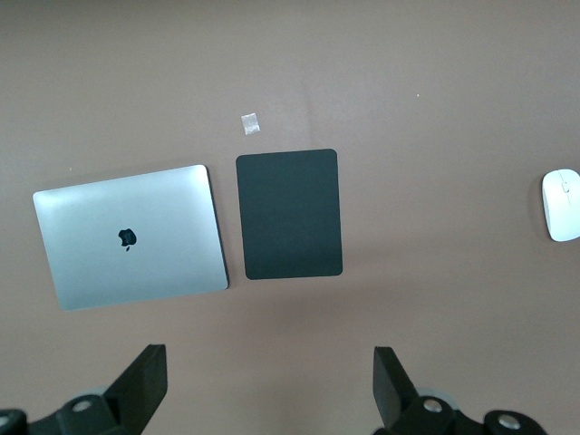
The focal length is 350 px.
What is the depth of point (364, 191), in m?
0.562
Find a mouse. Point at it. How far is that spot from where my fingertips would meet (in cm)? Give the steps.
Where the fingertips would meet: pixel (270, 354), depth ≈ 16.4 cm
Mouse: pixel (560, 183), depth ≈ 53.2 cm
Ahead = object depth - fingertip depth = 53.2 - 16.4 = 36.8 cm
Right of the fingertips ≈ 41.9 cm
Down from the fingertips ≈ -12.0 cm
Distance = sqrt(ahead^2 + right^2 + down^2) = sqrt(36.8^2 + 41.9^2 + (-12.0)^2) = 57.0 cm
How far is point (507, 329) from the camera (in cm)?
57.9
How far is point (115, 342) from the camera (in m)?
0.619
